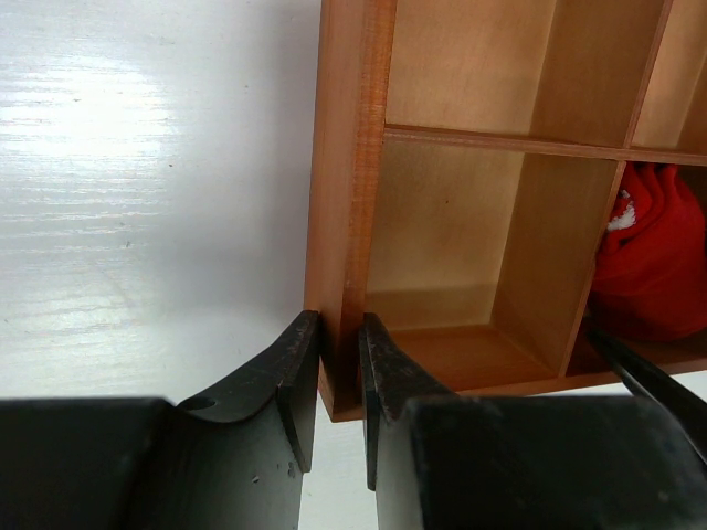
What distance is pixel column 240, row 208 from the camera at?

About 149 millimeters

I want to know how far the counter at column 144, row 166 is from the camera.

About 136 millimeters

distance from pixel column 240, row 208 to the single gridded tray at column 343, row 166?

About 50 millimeters

Let me know the depth of pixel column 464, row 141.

About 128 millimeters

Tell me how far it is between pixel column 122, row 294 and the counter at column 144, row 166.

About 45 millimeters

am i right that the single gridded tray at column 343, row 166 is further from camera than pixel column 122, row 294
Write 1 for yes and 0 for no.

0

From pixel column 549, row 84, how far is pixel column 212, row 65?

About 120 millimeters

